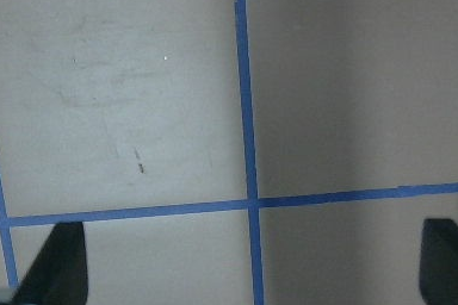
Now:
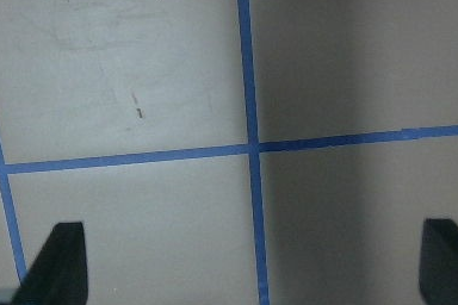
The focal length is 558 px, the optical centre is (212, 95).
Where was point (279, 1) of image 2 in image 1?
[278, 62]
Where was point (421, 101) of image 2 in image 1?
[417, 160]
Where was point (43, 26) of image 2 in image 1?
[49, 84]
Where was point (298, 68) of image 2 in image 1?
[297, 126]
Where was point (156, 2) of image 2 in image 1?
[160, 62]
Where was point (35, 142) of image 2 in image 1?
[37, 196]
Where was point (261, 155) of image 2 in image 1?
[261, 211]
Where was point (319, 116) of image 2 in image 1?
[317, 173]
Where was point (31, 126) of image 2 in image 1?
[34, 181]
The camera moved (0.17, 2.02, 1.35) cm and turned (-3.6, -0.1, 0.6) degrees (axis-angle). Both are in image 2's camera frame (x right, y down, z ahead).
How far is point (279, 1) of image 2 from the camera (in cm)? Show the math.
Match in image 1: (278, 62)
Lens distortion: small
Without the rotation = (278, 62) rotated by (3.6, 0.1, -0.6) degrees = (279, 26)
Disparity in y = 26 - 1 = 25 px
Pixels from centre = 26 - 95 = -69 px
Depth = (focal length * move down - pixels from centre * move ahead) / disparity = (558 * 2.02 - (-69) * 1.35) / 25 = (1127.16 - (-93.15)) / 25 = 1220.31 / 25 = 48.8 cm
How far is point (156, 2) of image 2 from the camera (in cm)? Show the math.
Match in image 1: (160, 62)
Lens distortion: small
Without the rotation = (160, 62) rotated by (3.6, 0.1, -0.6) degrees = (160, 27)
Disparity in y = 27 - 2 = 25 px
Pixels from centre = 27 - 95 = -68 px
Depth = (focal length * move down - pixels from centre * move ahead) / disparity = (558 * 2.02 - (-68) * 1.35) / 25 = (1127.16 - (-91.8)) / 25 = 1218.96 / 25 = 48.8 cm
